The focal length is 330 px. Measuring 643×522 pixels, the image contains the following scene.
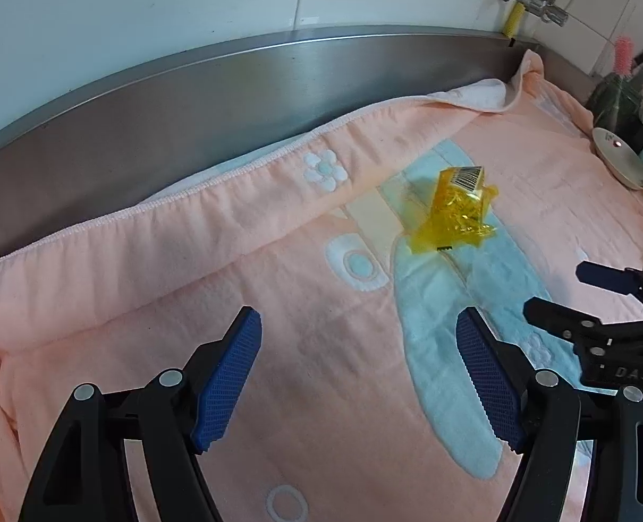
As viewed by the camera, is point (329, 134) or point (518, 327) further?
point (329, 134)

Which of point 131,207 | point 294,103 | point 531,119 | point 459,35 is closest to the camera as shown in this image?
point 131,207

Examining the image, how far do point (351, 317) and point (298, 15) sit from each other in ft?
0.81

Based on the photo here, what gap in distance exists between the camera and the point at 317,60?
0.24 m

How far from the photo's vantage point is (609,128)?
1.656 feet

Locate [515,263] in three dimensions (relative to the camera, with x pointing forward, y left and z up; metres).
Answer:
(0.279, -0.186, -0.006)

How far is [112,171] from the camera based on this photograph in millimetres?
201

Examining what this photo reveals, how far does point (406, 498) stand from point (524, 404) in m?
0.15

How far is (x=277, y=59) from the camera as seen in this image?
0.22 m

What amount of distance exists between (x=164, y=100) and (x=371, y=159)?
19.2 cm

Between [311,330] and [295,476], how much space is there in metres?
0.10

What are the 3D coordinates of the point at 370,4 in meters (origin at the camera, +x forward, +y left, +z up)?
(0.246, -0.041, 0.249)

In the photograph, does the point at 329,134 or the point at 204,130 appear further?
the point at 329,134

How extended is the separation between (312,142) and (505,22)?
1.543ft

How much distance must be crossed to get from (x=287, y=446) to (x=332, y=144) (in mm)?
249

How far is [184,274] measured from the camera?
0.710 feet

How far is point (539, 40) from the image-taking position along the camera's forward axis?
0.50 metres

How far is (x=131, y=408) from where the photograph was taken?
0.07 m

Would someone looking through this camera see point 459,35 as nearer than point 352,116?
No

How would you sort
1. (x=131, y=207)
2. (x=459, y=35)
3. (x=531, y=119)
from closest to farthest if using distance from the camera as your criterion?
(x=131, y=207) < (x=459, y=35) < (x=531, y=119)

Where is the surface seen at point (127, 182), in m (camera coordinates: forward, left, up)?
(0.217, 0.152, 0.056)

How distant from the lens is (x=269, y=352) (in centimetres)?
20.7

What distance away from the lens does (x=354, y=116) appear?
11.91 inches
